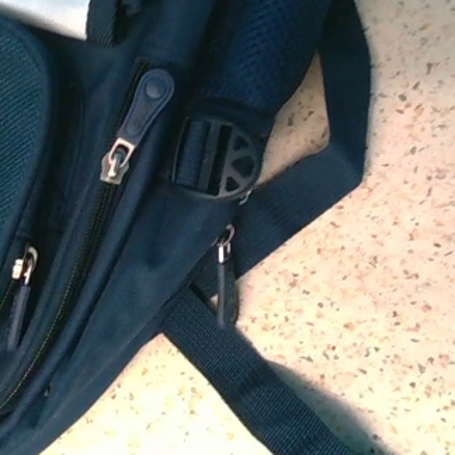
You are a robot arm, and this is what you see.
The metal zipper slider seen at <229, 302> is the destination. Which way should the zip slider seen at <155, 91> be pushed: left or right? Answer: Right.
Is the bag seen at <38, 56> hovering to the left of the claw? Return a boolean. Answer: True
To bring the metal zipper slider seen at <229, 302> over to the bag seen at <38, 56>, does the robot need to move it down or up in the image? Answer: Up.
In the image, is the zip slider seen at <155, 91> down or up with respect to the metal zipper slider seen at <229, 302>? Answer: Up.
